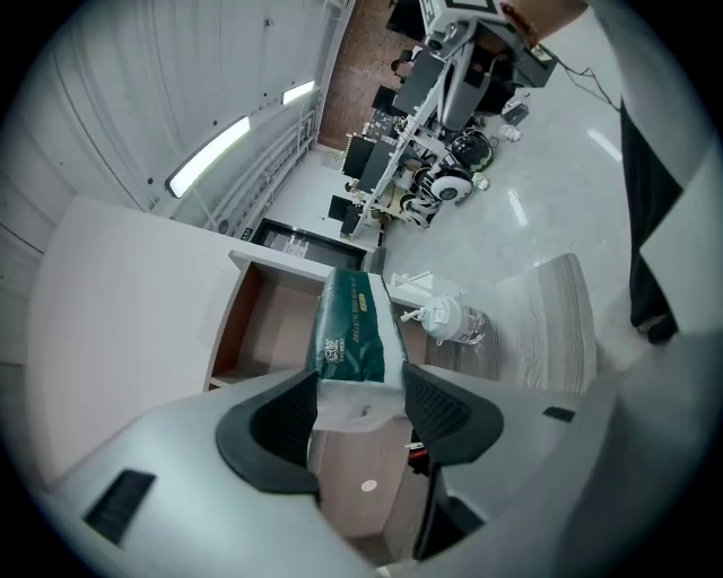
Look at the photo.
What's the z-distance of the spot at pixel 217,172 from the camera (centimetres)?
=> 157.3 cm
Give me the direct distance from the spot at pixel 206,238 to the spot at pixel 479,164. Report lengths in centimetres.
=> 206.1 cm
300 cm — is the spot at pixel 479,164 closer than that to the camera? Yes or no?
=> yes
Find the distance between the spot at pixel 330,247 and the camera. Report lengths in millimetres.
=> 3548 mm
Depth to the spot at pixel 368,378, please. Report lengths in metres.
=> 0.091 m
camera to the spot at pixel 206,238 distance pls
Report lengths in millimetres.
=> 404 mm
